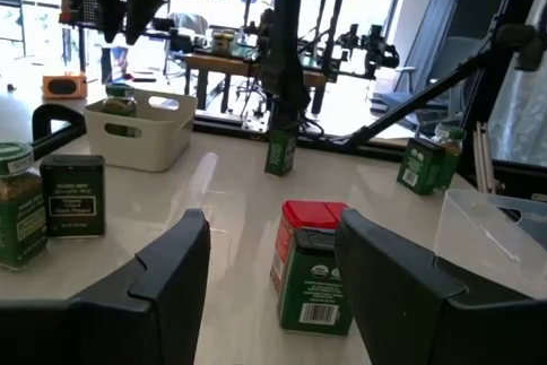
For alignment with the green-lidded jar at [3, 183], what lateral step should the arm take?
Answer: left: 0.225 m
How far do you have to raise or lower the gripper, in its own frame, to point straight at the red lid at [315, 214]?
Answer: down: 0.095 m
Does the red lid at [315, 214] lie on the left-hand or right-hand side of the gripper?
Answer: right
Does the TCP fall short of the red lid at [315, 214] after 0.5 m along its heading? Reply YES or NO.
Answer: NO
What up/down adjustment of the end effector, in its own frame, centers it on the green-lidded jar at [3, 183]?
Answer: down: 0.073 m
